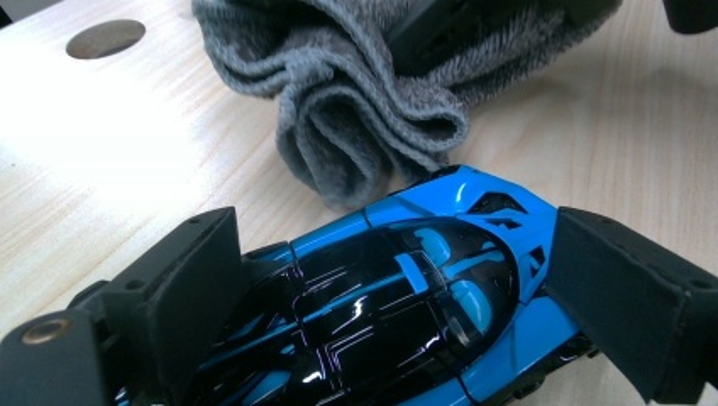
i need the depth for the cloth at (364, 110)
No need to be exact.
About 12 cm from the camera.
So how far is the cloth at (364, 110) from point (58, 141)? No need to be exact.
Straight line: 16 cm.
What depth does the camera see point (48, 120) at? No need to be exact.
Estimated at 19 cm.
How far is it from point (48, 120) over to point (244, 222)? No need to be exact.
Roughly 14 cm.
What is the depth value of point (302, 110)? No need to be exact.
About 12 cm.
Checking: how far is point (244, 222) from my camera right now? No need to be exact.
Approximately 15 cm.
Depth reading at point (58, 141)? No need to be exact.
Point (58, 141) sits about 18 cm away.
